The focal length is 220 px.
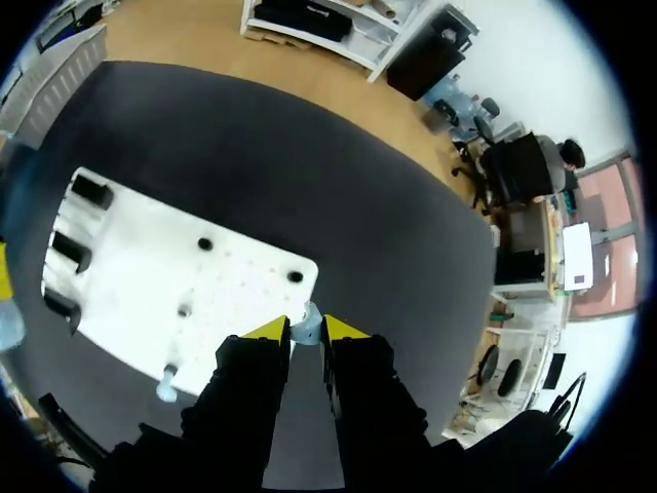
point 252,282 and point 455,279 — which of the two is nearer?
point 252,282

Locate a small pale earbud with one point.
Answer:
(304, 324)

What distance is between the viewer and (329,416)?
18.3cm

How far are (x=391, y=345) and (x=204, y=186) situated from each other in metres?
0.26

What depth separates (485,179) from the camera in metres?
1.37

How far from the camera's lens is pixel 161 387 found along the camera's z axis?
109mm

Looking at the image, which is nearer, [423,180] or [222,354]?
[222,354]

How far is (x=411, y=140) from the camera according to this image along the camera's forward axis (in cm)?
130.4

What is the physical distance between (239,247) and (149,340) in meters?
0.12

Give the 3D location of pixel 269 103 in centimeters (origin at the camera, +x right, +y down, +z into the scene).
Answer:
(-5.2, -15.9, 21.4)

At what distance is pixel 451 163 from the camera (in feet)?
4.71

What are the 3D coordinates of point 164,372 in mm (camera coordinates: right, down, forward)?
(-127, 113, 126)

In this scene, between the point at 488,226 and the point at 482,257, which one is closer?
the point at 482,257

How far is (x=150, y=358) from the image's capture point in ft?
0.44

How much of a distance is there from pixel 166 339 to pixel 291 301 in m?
0.12

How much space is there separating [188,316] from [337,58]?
1.87m

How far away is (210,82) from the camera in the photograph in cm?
19.3

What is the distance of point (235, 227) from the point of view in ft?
0.60
